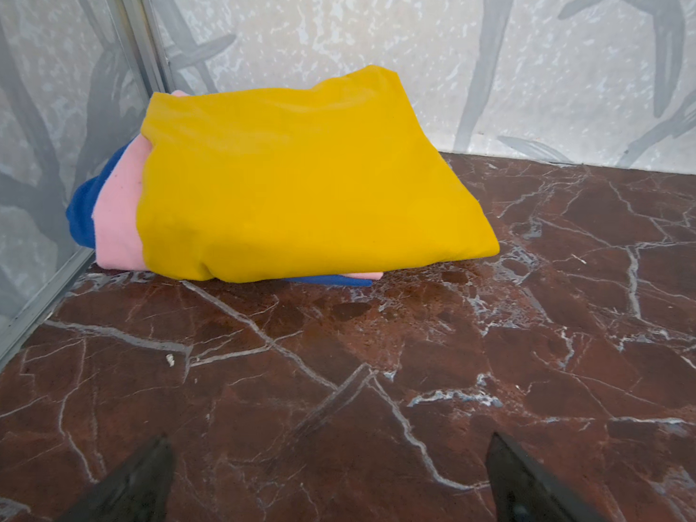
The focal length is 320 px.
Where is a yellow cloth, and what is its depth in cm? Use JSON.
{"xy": [294, 183], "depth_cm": 21.0}
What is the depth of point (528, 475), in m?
0.075
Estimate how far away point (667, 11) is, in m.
0.310
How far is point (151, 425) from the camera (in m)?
0.176
